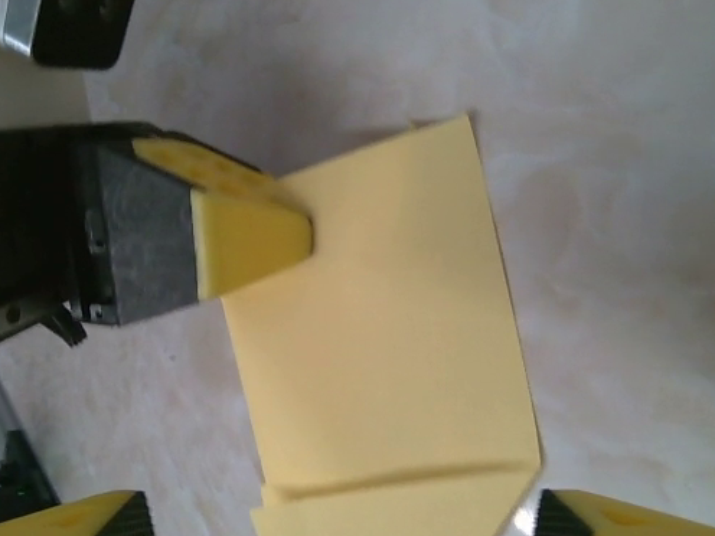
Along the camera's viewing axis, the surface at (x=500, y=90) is 0.166 m out.
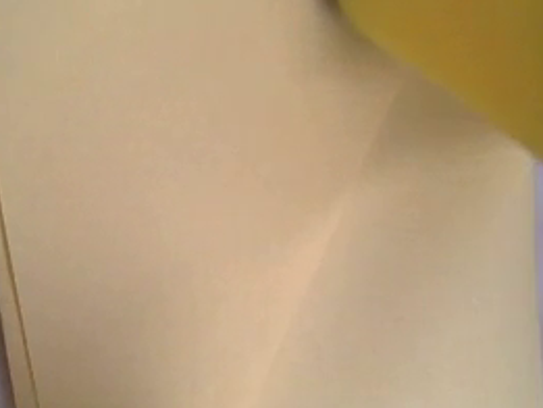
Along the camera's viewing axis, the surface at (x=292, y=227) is 0.106 m out.
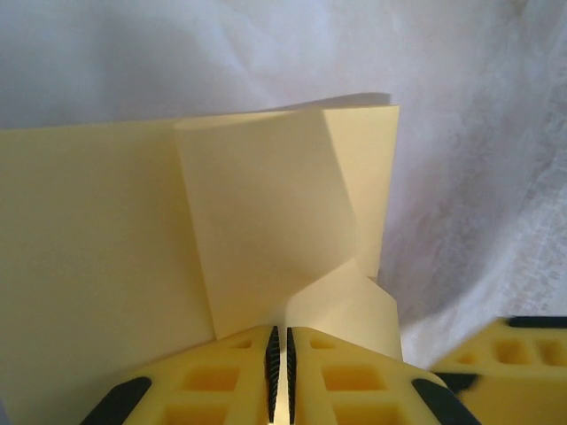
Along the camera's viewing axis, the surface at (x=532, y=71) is 0.157 m out.
